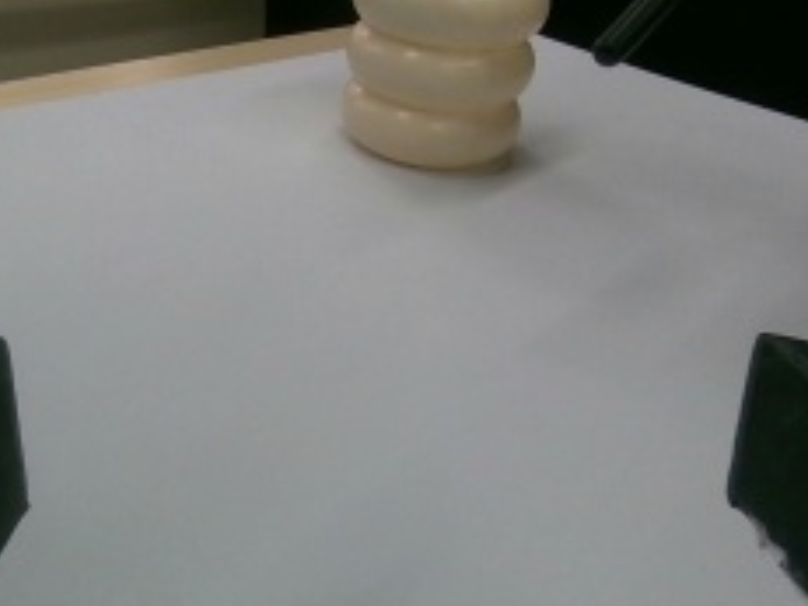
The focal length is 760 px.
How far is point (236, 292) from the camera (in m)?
0.306
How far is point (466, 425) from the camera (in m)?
0.254
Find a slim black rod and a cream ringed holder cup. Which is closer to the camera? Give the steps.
Slim black rod: pixel (641, 15), depth ≈ 26.3 cm
Cream ringed holder cup: pixel (452, 8), depth ≈ 36.4 cm
Comparison: 26.3 < 36.4
Answer: slim black rod
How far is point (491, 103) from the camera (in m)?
0.397
